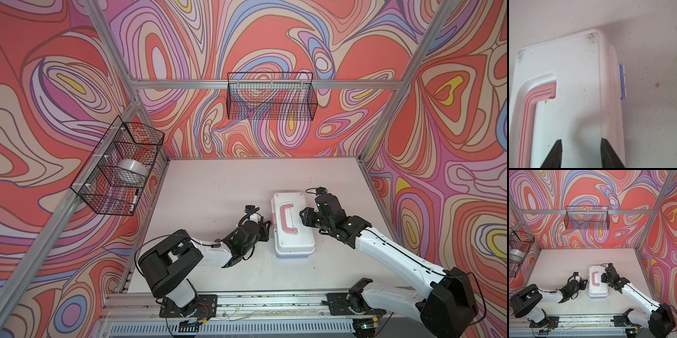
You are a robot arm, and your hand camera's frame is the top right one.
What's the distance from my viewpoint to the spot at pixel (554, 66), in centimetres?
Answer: 13.1 cm
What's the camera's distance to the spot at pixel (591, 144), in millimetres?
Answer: 103 mm
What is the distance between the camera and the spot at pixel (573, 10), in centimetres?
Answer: 31.1 cm
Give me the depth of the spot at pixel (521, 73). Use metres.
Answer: 0.145 m
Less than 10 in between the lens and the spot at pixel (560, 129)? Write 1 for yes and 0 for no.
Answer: 1
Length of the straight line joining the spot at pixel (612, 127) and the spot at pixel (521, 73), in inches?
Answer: 5.4 in
